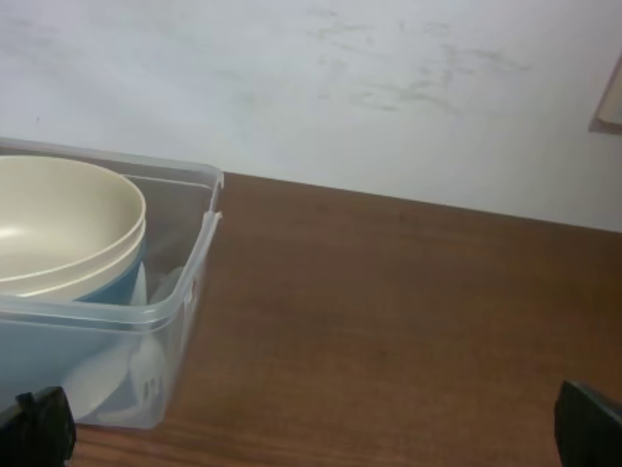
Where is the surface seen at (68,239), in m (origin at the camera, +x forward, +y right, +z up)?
(0.361, -0.187, -0.005)

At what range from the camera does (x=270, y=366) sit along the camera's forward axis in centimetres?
33.3

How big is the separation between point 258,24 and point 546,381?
45.8 centimetres

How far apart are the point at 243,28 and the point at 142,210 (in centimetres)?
32.0

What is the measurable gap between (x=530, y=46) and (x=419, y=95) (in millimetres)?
131

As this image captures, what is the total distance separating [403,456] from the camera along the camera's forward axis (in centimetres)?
28.6

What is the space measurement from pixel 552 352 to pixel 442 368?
0.108 metres

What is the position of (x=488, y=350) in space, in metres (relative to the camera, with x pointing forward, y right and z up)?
(0.385, 0.143, -0.095)

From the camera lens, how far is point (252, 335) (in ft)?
1.171

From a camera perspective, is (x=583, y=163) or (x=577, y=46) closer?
(x=577, y=46)

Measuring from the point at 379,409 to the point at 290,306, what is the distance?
0.379 feet

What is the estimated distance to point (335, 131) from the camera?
0.593 meters

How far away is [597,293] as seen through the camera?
0.494 meters

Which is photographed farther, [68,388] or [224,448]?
[224,448]

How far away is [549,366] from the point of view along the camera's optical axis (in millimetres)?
379

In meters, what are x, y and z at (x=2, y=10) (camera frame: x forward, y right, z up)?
(0.537, -0.356, 0.256)

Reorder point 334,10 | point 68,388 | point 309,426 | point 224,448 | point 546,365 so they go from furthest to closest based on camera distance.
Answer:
point 334,10 → point 546,365 → point 309,426 → point 224,448 → point 68,388

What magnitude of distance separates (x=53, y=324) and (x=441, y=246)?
41.2cm

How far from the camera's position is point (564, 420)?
92 mm

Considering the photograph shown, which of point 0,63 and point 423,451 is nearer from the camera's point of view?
point 423,451

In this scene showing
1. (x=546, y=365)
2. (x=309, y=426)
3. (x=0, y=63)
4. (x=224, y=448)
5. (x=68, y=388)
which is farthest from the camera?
(x=0, y=63)

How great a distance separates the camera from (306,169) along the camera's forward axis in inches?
24.41

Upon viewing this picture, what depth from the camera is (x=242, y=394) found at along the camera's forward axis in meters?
0.307
